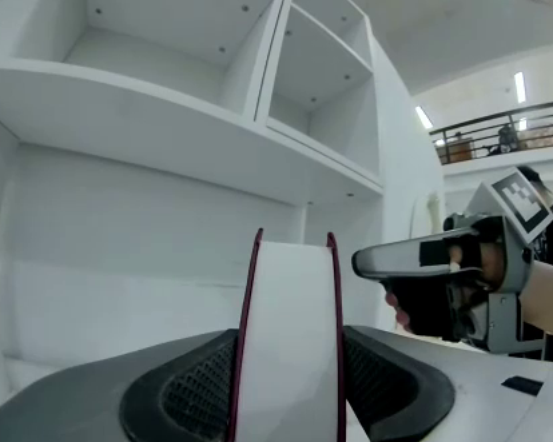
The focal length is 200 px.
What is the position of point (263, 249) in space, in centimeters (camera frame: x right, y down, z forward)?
(-0.7, 1.5, 10.4)

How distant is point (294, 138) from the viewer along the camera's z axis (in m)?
0.257

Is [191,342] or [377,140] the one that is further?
[377,140]

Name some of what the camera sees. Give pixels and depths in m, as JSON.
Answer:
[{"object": "book", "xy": [291, 319], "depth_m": 0.086}]

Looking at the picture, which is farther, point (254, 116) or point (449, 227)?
point (254, 116)

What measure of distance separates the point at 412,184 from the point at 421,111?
3.901 m

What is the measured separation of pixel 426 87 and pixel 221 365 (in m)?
4.929

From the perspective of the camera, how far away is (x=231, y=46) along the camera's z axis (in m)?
0.388

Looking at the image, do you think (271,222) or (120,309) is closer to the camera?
(120,309)

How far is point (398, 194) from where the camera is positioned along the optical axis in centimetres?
93.5

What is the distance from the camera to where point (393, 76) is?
112.1 centimetres

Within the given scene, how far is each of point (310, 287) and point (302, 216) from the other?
47.9 centimetres

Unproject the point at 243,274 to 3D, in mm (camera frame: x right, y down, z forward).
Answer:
(-77, 126, 463)

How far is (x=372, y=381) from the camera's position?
59mm

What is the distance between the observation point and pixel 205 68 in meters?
0.429

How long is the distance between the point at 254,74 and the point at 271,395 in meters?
0.312

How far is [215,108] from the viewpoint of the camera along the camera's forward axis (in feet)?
0.663

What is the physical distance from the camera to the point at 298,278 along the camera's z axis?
0.320 ft
